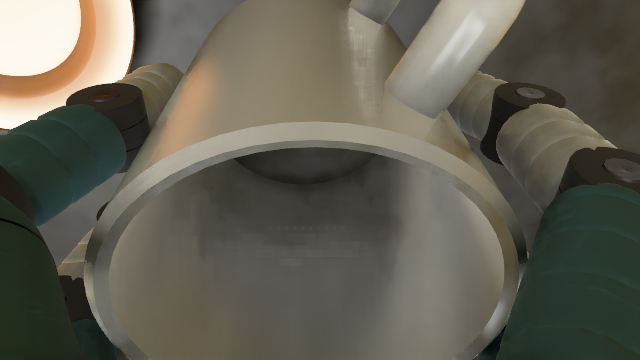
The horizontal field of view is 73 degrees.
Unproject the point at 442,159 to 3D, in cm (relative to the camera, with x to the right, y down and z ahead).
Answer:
(1.7, -0.3, 6.2)

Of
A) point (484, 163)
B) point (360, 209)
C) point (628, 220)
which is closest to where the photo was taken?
point (628, 220)

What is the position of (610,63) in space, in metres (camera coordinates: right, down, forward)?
(0.217, -0.087, 0.324)

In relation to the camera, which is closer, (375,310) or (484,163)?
(375,310)

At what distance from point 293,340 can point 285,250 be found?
0.106 ft

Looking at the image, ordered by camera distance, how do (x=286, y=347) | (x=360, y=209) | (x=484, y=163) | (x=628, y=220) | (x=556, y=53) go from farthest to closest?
1. (x=484, y=163)
2. (x=556, y=53)
3. (x=360, y=209)
4. (x=286, y=347)
5. (x=628, y=220)

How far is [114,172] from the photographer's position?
0.319ft

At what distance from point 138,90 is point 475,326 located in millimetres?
92

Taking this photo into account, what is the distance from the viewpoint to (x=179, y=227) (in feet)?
0.376

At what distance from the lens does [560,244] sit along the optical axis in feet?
0.207

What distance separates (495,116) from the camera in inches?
4.14

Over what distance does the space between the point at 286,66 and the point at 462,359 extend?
0.071 meters

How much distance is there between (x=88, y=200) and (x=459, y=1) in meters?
0.379

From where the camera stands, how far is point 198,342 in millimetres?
103

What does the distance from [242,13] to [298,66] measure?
2.00 inches

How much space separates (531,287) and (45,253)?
0.070 meters

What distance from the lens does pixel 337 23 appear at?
3.90 inches

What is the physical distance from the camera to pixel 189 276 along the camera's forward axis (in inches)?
4.39

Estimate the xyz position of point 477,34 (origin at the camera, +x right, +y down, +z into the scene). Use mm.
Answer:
(22, -21, 62)

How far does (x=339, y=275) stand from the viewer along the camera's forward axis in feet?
0.434

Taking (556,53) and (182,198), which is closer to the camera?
(182,198)

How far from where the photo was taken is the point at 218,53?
0.094m

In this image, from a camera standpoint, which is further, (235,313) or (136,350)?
(235,313)
